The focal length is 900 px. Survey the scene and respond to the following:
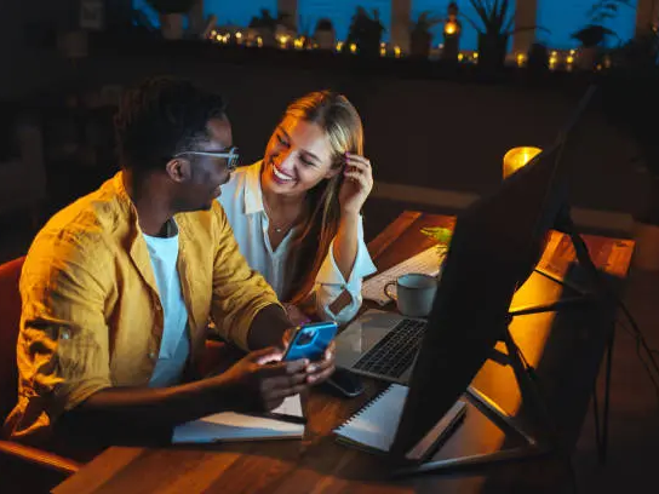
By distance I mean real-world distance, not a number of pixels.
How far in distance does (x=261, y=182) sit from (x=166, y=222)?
0.65 m

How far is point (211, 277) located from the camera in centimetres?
190

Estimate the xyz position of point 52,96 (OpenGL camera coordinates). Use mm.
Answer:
(-1812, 987, -5871)

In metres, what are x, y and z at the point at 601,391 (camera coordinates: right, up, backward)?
(0.95, -0.51, -3.14)

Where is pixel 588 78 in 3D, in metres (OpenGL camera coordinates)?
(1.33, 0.87, -4.61)

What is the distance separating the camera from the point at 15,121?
4495mm

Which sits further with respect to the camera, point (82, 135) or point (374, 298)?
point (82, 135)

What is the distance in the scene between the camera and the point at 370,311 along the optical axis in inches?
80.3

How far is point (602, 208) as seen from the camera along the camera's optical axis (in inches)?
197

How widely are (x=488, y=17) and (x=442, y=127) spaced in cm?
71

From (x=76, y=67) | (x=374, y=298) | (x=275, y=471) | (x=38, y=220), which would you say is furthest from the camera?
(x=76, y=67)

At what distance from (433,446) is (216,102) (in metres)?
0.75

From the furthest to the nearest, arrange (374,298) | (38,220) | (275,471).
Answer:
(38,220) > (374,298) > (275,471)

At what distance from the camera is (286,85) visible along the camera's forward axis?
18.0ft

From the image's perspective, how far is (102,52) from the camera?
19.2 feet

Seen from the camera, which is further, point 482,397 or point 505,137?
point 505,137

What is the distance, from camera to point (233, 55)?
5.30 meters

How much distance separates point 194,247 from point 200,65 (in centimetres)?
402

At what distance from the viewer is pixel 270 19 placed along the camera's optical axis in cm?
528

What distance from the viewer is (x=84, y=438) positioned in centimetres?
146

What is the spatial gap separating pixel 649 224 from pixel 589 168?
2.05 ft

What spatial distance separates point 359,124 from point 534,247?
3.07 feet

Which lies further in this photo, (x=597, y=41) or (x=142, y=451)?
(x=597, y=41)
